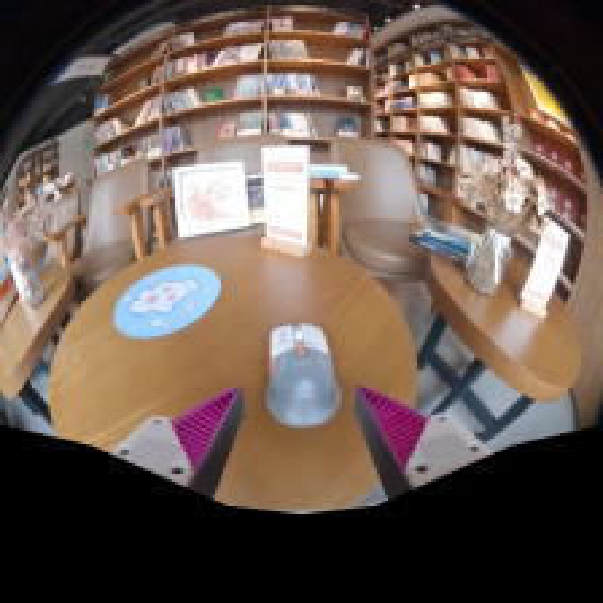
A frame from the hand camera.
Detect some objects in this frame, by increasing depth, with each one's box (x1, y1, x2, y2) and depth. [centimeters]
- gray computer mouse: [267, 323, 342, 428]; 19.2 cm
- blue round mouse pad: [113, 264, 221, 339]; 33.6 cm
- glass vase: [466, 215, 514, 296]; 34.2 cm
- white sign stand: [261, 145, 312, 258]; 38.6 cm
- blue book: [310, 164, 347, 178]; 70.4 cm
- white picture frame: [172, 162, 250, 237]; 79.5 cm
- brown leather chair: [145, 132, 288, 250]; 88.4 cm
- brown leather chair: [331, 137, 428, 283]; 100.4 cm

